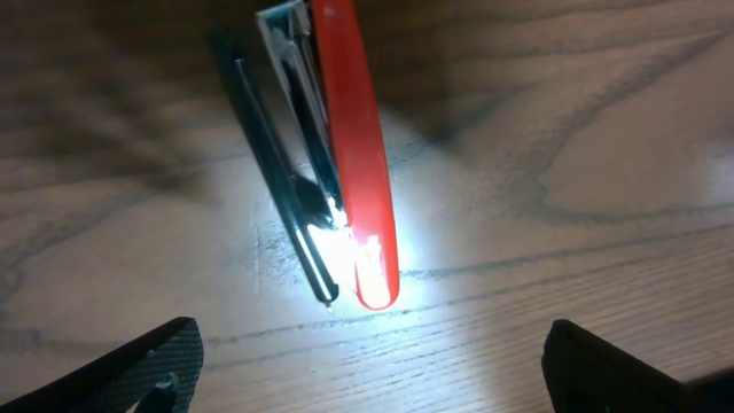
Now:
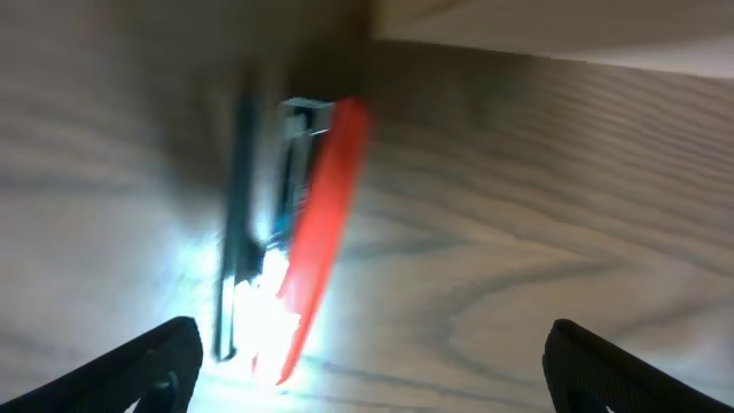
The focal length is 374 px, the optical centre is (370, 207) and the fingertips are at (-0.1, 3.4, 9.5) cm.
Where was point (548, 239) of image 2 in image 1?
[626, 37]
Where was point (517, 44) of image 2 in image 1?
out of view
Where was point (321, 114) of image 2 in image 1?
[299, 11]
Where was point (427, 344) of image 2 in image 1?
[527, 214]
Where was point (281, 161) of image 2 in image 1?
[288, 88]
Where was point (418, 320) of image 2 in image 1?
[508, 192]
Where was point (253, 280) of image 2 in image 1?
[325, 218]
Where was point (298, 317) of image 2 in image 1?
[376, 237]
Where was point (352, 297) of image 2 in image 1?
[431, 194]
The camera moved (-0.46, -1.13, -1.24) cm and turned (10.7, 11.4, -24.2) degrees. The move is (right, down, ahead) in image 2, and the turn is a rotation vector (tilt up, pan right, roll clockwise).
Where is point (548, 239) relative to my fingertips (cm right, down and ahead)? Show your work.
Same point in image 1: (626, 37)
Lens distortion: small
Corrected for the turn = (626, 37) rotated by (-10.7, -11.4, 24.2) degrees = (549, 213)
Disparity in y = 213 - 239 = -26 px
Pixels from centre = 213 - 207 = 6 px
Depth = (focal length * move down - pixels from centre * move ahead) / disparity = (374 * (-1.13) - 6 * (-1.24)) / (-26) = (-422.62 - (-7.44)) / (-26) = -415.18 / (-26) = 16.0 cm
Right of the camera = (x - centre x) * depth / focal length = (548 - 370) * 16.0 / 374 = 7.6 cm
Down from the camera = (y - centre y) * depth / focal length = (239 - 207) * 16.0 / 374 = 1.4 cm
Offset = (right, down, depth) - fingertips = (7.6, 1.4, 16.0) - (-0.1, 3.4, 9.5) = (7.7, -2.0, 6.5) cm
Between the fingers? no
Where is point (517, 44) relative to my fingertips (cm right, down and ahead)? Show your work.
Same point in image 1: out of view, so can't triangulate
Estimated depth ≈ 13.2 cm
Right of the camera = (x - centre x) * depth / focal length = (517 - 370) * 13.2 / 374 = 5.2 cm
Down from the camera = (y - centre y) * depth / focal length = (44 - 207) * 13.2 / 374 = -5.8 cm
Offset = (right, down, depth) - fingertips = (5.2, -5.8, 13.2) - (-0.1, 3.4, 9.5) = (5.3, -9.2, 3.7) cm
Between the fingers? no
